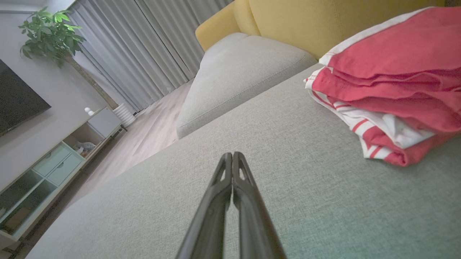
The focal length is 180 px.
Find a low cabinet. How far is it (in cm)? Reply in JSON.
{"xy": [54, 162], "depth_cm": 176.1}
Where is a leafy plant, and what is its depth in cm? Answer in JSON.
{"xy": [50, 32], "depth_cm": 225.7}
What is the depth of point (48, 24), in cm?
232.6
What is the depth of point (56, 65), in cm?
256.3
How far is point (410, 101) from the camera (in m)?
0.132
